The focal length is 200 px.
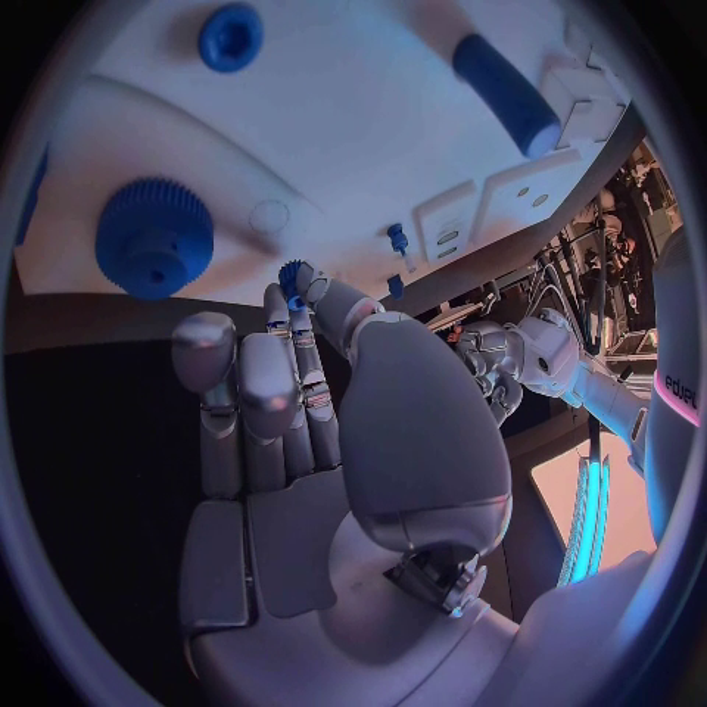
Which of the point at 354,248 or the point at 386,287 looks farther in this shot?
the point at 386,287

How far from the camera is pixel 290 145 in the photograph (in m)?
0.061

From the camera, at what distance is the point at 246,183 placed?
2.75 inches

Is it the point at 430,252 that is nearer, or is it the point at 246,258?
the point at 246,258

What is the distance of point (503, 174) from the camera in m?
0.102

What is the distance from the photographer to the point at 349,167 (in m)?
0.082

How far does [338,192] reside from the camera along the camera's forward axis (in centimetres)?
9.6

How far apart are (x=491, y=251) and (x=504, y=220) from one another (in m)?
0.121

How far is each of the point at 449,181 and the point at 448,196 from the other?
0.46 inches

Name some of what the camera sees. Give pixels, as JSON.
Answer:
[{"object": "small blue gear", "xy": [292, 276]}]

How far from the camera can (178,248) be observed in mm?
62

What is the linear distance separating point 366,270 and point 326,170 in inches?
4.92

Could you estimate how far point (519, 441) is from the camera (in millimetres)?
2090

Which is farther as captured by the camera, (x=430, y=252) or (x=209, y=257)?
(x=430, y=252)

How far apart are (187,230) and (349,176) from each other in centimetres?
8.0

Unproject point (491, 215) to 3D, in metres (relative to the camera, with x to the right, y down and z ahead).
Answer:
(0.139, -0.107, 0.147)

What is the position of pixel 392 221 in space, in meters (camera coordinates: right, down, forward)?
(0.034, -0.081, 0.138)

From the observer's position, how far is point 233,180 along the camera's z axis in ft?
0.214
